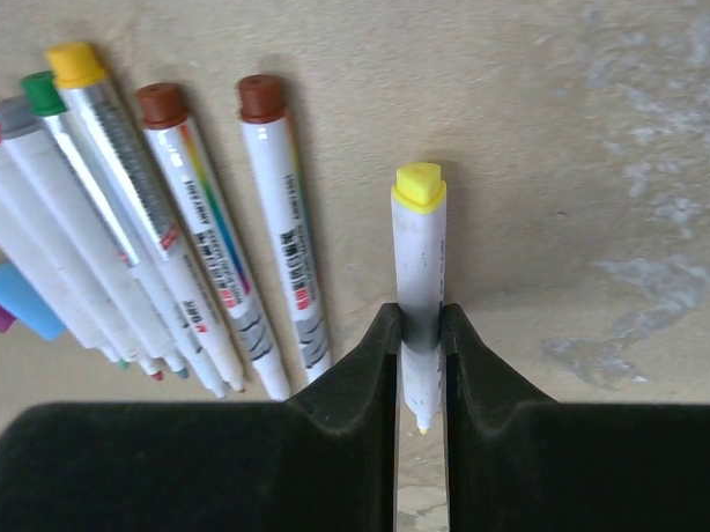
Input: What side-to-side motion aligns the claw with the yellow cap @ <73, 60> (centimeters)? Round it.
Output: left: 8
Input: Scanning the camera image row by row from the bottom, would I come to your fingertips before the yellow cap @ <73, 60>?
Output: yes
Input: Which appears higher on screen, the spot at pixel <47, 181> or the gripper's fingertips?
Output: the spot at pixel <47, 181>
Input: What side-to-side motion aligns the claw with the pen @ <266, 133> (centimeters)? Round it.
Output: left: 3
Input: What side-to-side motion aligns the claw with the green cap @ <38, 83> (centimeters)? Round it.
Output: left: 9
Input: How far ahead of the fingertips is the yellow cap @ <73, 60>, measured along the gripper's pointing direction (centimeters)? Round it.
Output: 2
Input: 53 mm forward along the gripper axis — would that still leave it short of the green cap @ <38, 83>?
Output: no
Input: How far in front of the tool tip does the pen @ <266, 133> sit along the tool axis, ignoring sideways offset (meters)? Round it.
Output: 0.01
